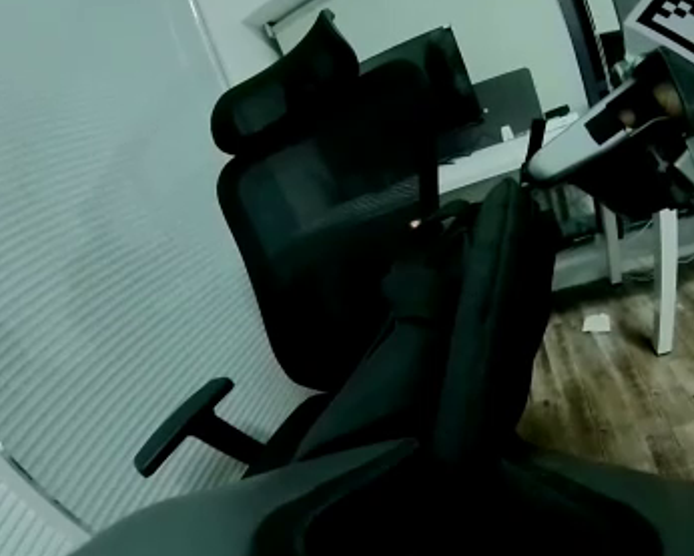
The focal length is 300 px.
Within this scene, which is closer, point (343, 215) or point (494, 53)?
point (343, 215)

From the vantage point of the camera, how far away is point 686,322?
2.230ft

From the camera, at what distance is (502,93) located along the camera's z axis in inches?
40.40

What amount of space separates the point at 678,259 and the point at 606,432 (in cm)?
110.6

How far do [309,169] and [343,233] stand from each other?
142 mm

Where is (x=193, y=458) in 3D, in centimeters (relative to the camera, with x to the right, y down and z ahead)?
(-43.5, 46.3, 74.5)

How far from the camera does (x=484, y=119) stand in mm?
1103

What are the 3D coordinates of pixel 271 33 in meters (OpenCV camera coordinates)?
(-0.497, -1.333, 1.493)

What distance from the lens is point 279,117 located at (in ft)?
1.962

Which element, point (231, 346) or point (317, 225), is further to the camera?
point (231, 346)

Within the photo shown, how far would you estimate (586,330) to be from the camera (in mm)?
1004

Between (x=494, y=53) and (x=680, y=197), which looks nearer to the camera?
(x=680, y=197)

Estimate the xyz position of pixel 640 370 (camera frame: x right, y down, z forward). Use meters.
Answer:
(0.990, 0.326, 0.692)

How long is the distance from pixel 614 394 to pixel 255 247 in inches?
45.70

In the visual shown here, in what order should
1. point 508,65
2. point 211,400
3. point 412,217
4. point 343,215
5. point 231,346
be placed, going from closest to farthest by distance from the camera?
point 412,217
point 343,215
point 211,400
point 231,346
point 508,65

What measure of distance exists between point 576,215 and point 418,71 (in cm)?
183.8

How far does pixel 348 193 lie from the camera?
532 millimetres

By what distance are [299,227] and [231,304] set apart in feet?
1.787

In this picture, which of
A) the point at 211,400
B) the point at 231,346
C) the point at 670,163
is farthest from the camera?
the point at 231,346

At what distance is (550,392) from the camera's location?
88.3 centimetres

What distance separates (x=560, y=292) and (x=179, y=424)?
164.9cm

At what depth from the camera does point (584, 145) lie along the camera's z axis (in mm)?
158

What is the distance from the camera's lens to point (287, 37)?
1480 millimetres
